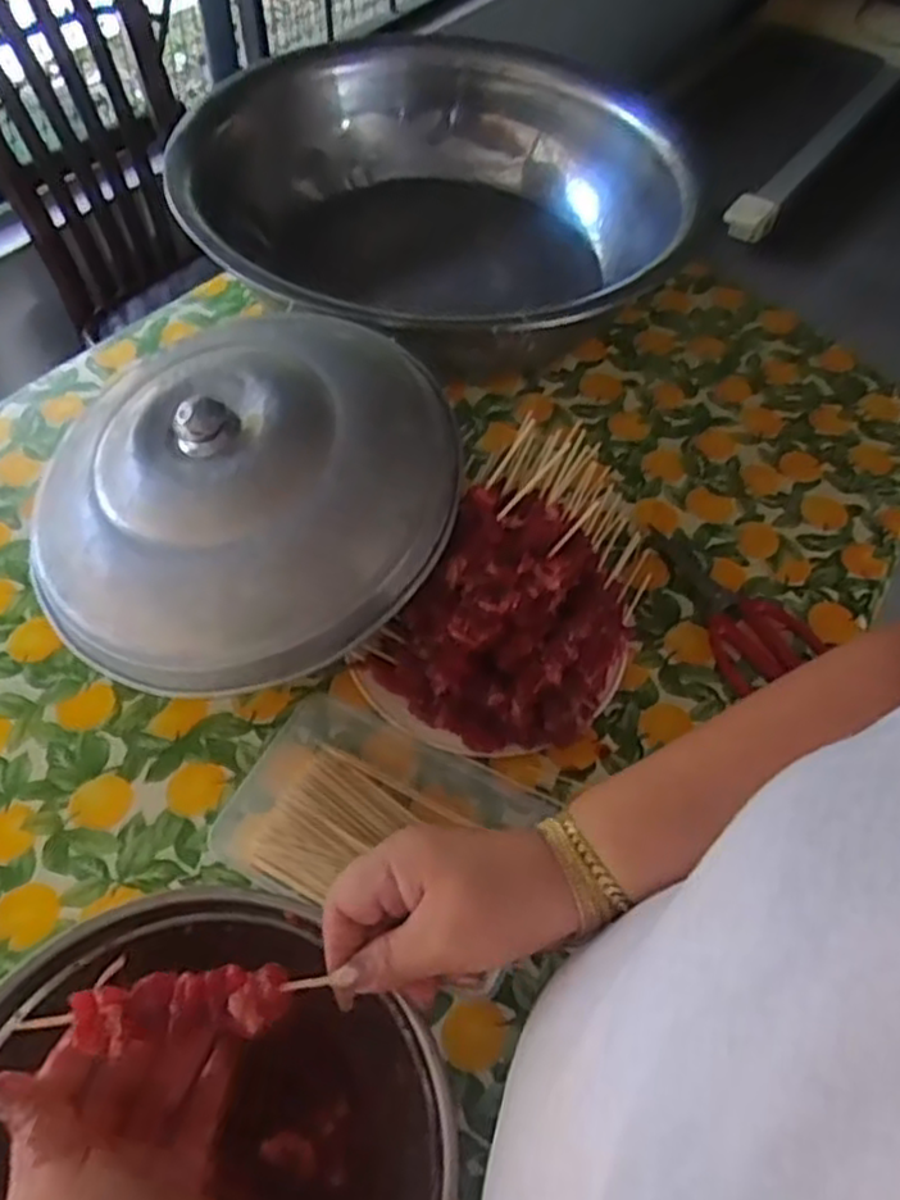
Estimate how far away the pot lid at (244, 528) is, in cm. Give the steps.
Edges: (33, 506), (456, 506)
Real span ≈ 33.8 cm
Span in the image = 456 − 33 = 423 px
Focal length ≈ 860 px
Distance = focal length × real span ÷ span in the image = 860 × 33.8 ÷ 423 = 68.7 cm
